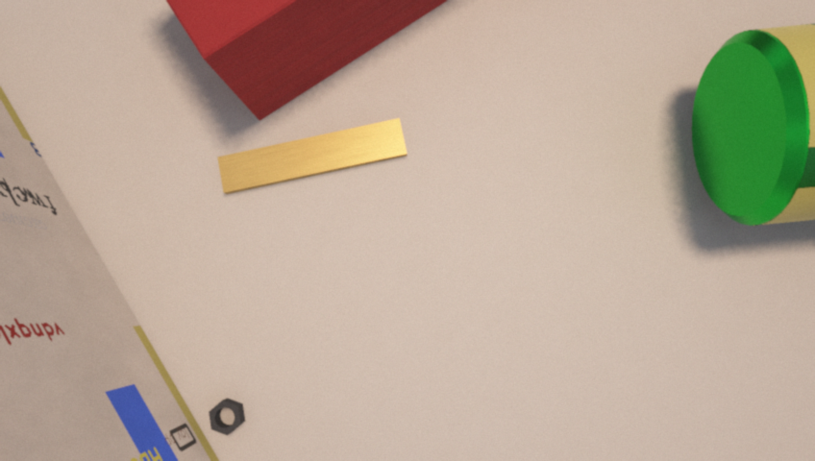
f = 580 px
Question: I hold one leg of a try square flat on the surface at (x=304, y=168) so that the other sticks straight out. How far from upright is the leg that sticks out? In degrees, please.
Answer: 0

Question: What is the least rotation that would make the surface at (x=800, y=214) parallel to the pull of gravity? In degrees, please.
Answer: 13

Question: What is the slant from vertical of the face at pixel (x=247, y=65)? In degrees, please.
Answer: 0

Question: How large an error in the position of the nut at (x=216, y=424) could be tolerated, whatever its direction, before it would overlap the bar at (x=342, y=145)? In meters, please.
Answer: 0.091

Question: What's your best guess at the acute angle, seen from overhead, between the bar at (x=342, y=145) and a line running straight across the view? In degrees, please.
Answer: 12

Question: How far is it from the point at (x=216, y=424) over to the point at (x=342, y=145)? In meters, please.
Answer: 0.133

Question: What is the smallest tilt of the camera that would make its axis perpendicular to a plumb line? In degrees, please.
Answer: 82

